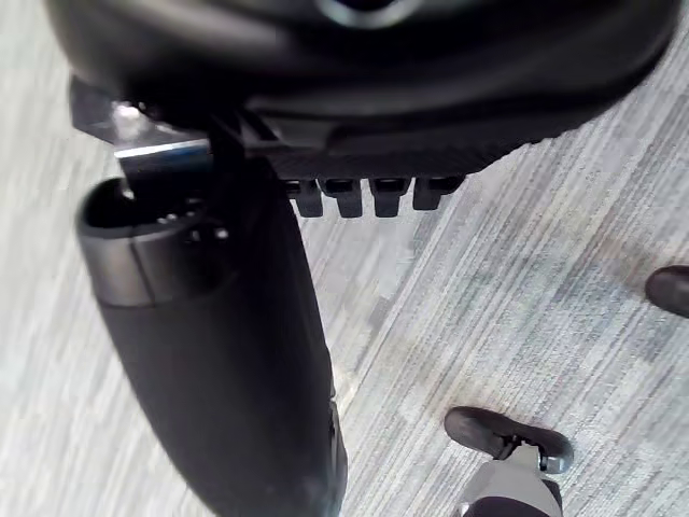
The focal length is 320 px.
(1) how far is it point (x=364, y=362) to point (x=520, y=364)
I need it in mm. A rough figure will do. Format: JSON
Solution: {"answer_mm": 270}
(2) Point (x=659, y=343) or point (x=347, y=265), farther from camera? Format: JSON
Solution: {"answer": "point (x=347, y=265)"}
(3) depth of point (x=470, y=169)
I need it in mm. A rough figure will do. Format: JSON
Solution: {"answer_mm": 59}
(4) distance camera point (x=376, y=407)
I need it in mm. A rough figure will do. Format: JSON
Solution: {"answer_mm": 611}
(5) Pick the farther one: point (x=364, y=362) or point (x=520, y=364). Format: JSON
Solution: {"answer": "point (x=364, y=362)"}
